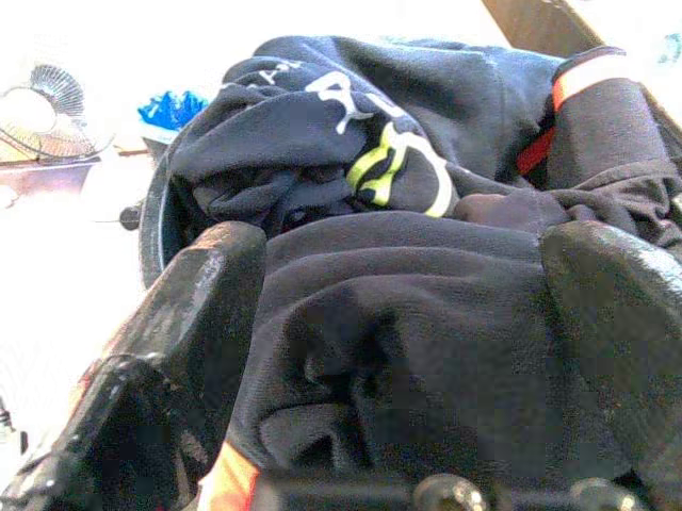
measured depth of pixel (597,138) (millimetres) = 230
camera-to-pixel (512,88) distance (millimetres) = 259
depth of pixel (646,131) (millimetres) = 220
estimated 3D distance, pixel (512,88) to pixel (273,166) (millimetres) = 159
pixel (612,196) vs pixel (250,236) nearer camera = pixel (250,236)
